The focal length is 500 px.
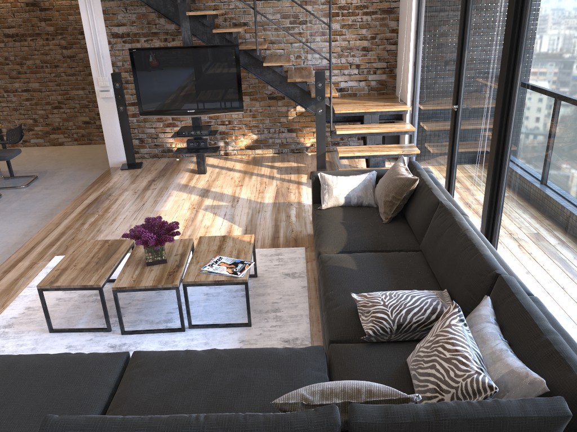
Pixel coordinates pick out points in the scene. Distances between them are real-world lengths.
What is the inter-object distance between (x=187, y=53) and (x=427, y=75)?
2594 millimetres

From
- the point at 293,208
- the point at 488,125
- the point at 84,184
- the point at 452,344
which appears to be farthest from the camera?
the point at 84,184

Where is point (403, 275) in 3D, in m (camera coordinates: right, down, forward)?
(0.68, 0.31, 2.96)

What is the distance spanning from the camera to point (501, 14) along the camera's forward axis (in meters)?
3.41

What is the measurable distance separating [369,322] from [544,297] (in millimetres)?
1238

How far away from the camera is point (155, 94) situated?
5654mm

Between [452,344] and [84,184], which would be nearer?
[452,344]

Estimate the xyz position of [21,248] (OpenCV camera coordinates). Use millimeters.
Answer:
(-2480, 230, 4644)

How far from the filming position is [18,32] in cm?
792

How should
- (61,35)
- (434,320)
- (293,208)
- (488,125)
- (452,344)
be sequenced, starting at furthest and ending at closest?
(61,35)
(293,208)
(488,125)
(434,320)
(452,344)

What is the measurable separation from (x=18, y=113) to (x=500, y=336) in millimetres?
8726

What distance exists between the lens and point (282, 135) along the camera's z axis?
680 cm

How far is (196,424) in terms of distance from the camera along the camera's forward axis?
1.56 metres

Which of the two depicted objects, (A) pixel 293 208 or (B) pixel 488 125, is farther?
(A) pixel 293 208

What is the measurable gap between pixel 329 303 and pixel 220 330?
2.61 ft

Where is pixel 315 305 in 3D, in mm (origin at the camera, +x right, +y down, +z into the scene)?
(185, 553, 3386)

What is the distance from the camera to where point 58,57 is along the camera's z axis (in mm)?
8072

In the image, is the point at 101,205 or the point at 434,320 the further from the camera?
the point at 101,205

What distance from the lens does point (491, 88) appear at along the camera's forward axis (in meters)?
3.63

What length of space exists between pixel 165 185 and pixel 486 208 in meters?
3.62

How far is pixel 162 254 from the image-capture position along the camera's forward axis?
3.24 meters

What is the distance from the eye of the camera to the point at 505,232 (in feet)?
11.4

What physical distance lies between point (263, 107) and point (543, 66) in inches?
167
